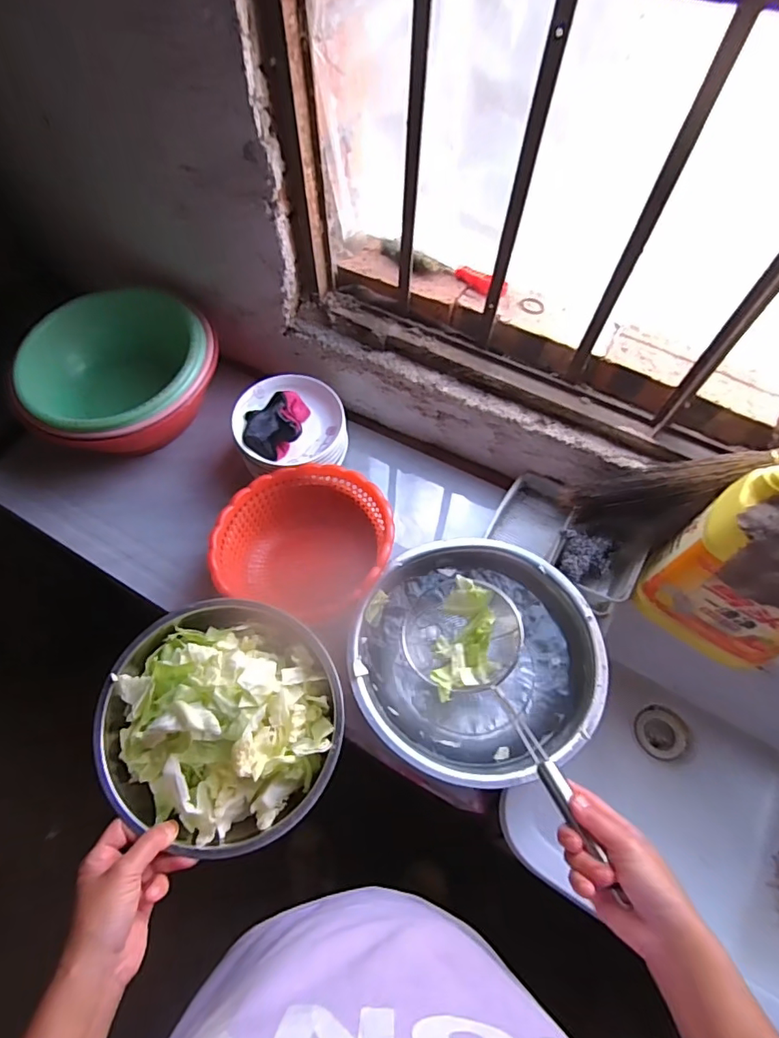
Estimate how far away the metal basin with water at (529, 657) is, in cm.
70.3
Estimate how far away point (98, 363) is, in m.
0.848
